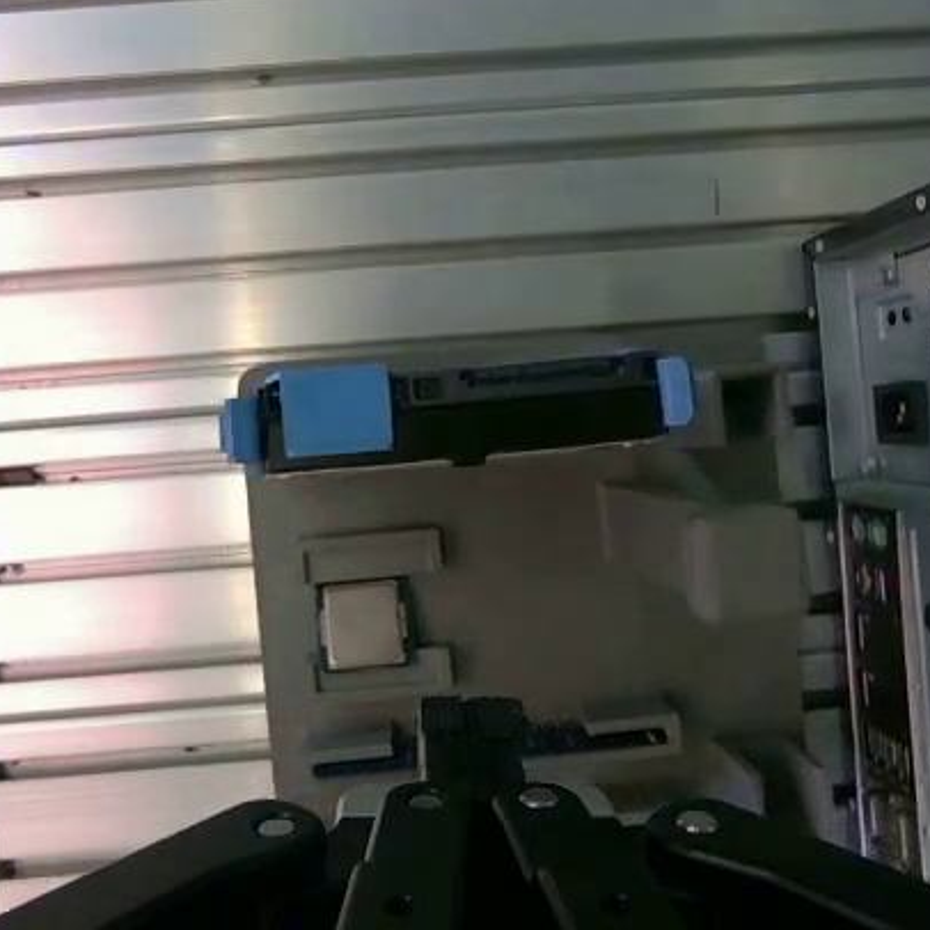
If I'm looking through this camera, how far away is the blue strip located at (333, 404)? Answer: Roughly 21.8 centimeters from the viewpoint.
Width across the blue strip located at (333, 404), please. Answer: I'd put it at 2.6 centimeters.
